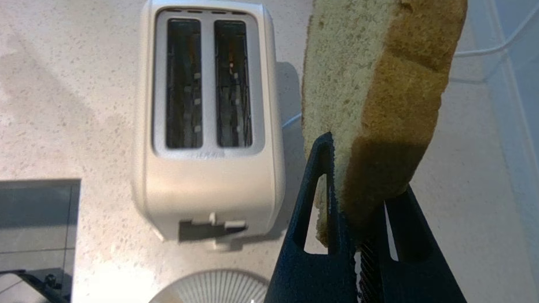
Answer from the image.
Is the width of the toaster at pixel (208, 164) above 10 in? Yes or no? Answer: No
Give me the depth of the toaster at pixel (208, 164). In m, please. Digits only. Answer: 0.29
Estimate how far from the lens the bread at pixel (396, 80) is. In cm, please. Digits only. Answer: 8
